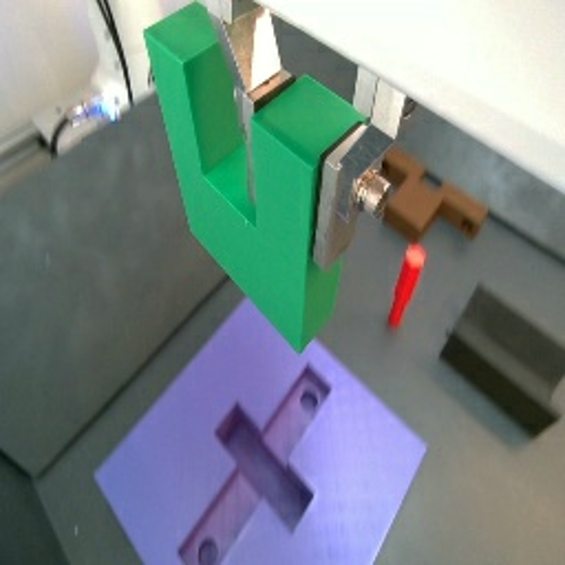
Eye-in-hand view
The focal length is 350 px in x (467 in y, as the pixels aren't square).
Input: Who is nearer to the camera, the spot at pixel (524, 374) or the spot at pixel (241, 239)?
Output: The spot at pixel (241, 239)
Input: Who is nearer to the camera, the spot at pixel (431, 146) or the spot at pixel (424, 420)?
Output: The spot at pixel (424, 420)
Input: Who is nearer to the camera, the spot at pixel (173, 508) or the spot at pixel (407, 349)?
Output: The spot at pixel (173, 508)
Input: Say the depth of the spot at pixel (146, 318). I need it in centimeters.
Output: Around 43.5 centimeters
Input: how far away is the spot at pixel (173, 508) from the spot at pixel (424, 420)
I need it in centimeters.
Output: Around 28.4 centimeters
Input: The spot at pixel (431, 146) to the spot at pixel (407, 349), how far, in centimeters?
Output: Around 29.4 centimeters
